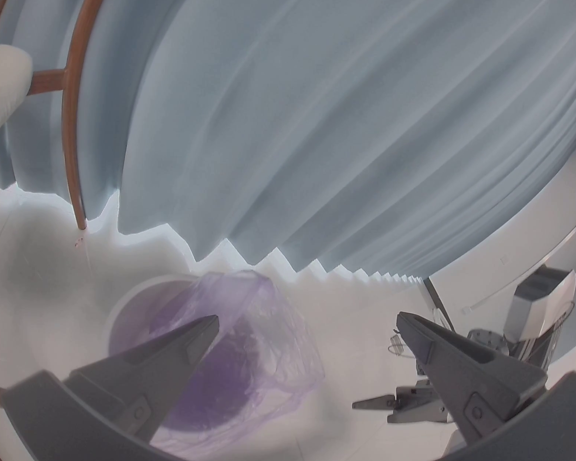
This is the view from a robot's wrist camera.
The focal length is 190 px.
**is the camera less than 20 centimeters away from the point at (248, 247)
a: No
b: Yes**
a

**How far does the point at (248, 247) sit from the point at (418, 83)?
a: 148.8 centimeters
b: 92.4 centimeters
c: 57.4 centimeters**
c

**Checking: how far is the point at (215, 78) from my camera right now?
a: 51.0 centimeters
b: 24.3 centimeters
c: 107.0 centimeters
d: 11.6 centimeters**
b

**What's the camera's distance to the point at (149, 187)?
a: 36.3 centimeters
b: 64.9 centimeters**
a

